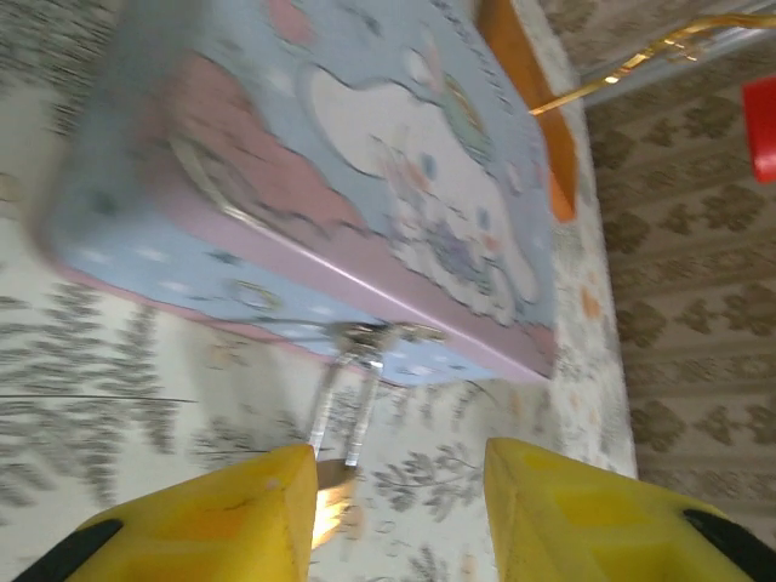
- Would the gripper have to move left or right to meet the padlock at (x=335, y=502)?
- Going by the photo, left.
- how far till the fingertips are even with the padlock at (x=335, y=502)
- The padlock at (x=335, y=502): 4.2 centimetres.
